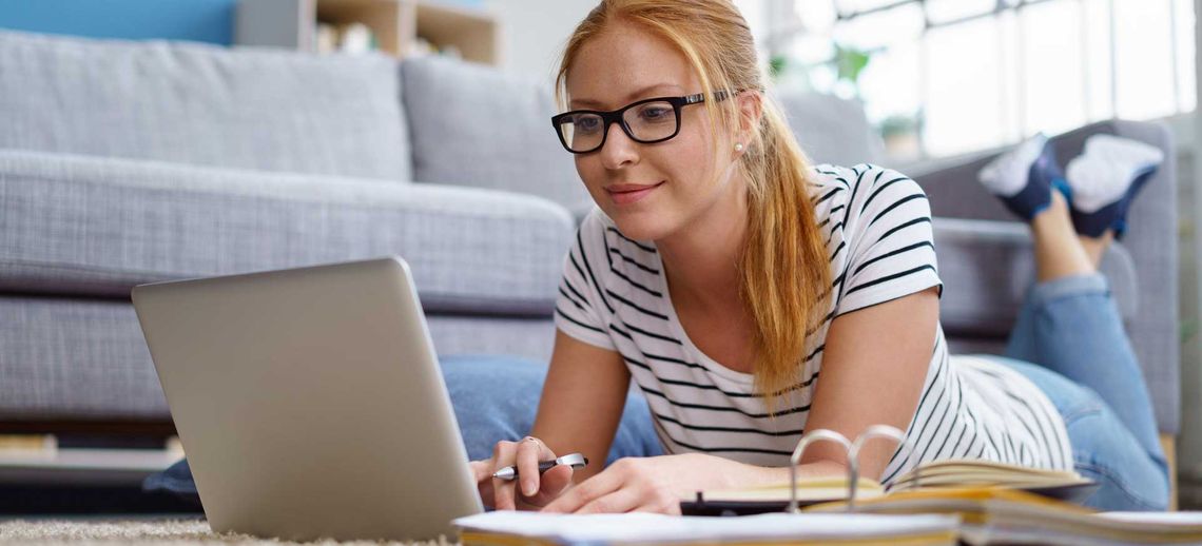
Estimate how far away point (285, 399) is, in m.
0.849
